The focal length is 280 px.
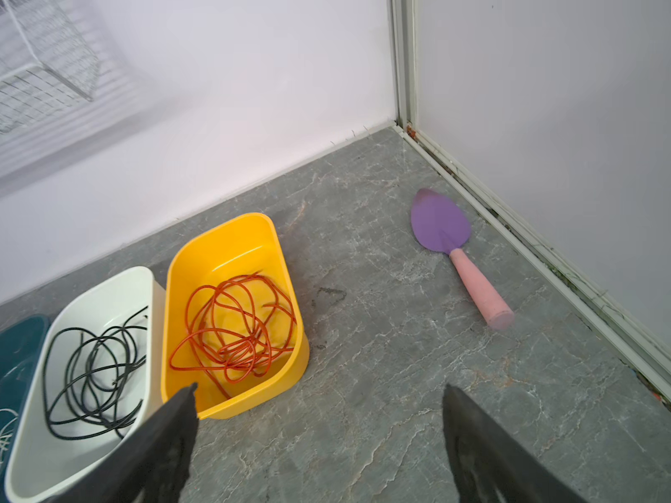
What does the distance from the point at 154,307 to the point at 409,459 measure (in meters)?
0.338

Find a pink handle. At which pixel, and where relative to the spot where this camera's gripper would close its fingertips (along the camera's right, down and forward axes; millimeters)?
(481, 287), offset (161, -12, 217)

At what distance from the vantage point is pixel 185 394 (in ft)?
0.281

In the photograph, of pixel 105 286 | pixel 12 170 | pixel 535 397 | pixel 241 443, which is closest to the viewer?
pixel 535 397

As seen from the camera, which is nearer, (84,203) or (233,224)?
(233,224)

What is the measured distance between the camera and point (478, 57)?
37.6 centimetres

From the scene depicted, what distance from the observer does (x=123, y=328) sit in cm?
39.5

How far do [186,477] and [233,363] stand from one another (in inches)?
10.93

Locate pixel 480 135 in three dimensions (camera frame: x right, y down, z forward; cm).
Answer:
(21.7, -16.6, 43.7)

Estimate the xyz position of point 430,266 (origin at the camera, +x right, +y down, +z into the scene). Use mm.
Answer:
(121, 18, 373)

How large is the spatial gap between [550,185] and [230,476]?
47.6 cm

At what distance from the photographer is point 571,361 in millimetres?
285

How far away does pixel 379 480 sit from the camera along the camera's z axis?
265 mm

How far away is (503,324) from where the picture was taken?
0.953 feet

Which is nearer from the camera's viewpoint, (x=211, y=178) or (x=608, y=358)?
(x=608, y=358)

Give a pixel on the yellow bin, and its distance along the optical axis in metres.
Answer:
(233, 243), 0.438 metres

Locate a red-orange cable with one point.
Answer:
[243,348]

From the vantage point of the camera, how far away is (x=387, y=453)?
276mm

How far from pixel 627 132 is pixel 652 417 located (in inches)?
8.92

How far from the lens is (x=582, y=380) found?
275 millimetres
